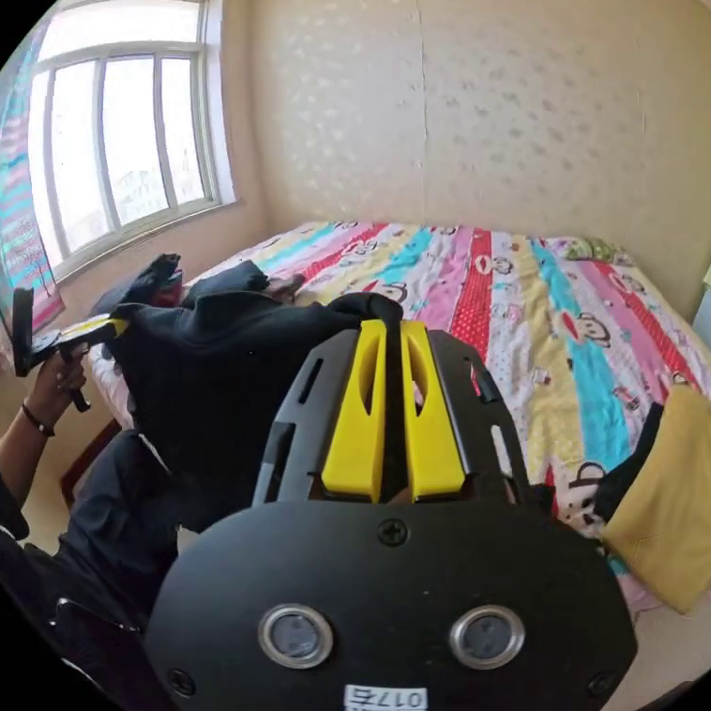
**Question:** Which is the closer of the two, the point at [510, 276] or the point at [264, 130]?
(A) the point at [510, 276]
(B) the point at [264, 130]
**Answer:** (A) the point at [510, 276]

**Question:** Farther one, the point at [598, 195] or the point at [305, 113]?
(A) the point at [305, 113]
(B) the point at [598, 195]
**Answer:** (A) the point at [305, 113]

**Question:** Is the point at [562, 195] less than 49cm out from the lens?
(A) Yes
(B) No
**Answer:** (B) No

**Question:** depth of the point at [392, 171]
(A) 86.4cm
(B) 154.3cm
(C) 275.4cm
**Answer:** (B) 154.3cm

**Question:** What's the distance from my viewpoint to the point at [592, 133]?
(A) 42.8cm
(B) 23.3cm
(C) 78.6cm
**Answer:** (C) 78.6cm

